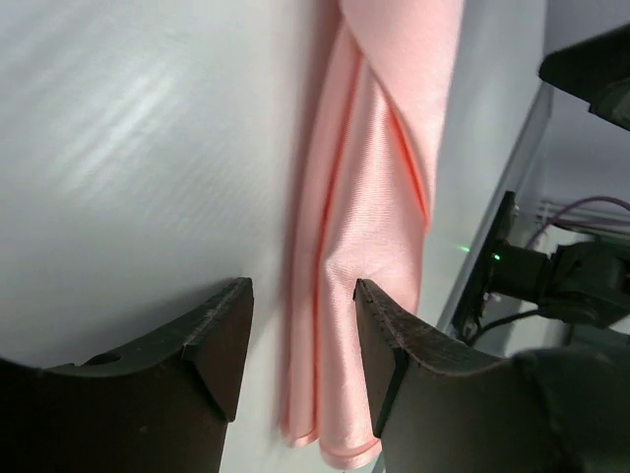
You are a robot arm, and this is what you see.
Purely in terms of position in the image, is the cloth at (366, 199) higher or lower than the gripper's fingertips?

higher

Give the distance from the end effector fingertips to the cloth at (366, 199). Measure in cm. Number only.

4.2

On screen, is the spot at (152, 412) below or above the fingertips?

below

